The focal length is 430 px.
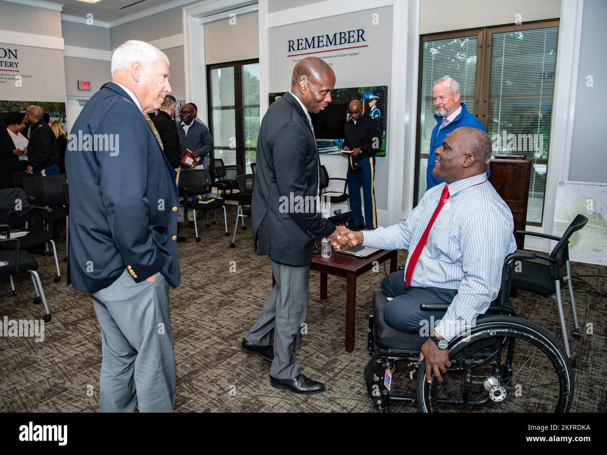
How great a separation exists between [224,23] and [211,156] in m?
2.66

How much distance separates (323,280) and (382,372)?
5.87 feet

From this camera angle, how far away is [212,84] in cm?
922

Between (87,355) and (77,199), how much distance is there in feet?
5.96

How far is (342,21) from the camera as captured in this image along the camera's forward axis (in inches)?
257

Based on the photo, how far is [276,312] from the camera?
8.06 ft

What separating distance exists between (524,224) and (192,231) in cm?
462

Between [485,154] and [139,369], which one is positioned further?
[485,154]

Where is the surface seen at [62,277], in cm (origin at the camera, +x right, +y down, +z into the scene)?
(-256, 53, 462)

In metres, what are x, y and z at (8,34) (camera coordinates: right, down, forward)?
(-5.74, -3.76, 8.48)

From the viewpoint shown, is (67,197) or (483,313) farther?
(67,197)

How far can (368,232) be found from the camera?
259 cm

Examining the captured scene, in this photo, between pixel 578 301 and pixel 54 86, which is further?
pixel 54 86

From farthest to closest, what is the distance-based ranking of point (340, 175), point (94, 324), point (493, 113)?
point (340, 175) → point (493, 113) → point (94, 324)

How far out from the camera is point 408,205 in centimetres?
657

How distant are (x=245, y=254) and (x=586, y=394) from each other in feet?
12.7

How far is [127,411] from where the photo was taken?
1953 mm

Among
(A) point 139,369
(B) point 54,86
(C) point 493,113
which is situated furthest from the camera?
(B) point 54,86

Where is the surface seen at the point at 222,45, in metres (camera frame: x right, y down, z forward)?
(-1.62, -3.65, 8.72)

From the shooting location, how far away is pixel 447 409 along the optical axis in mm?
2338

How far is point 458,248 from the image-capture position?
201 cm

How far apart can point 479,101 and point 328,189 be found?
8.58 ft

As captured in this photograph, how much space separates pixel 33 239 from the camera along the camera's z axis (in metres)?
4.14
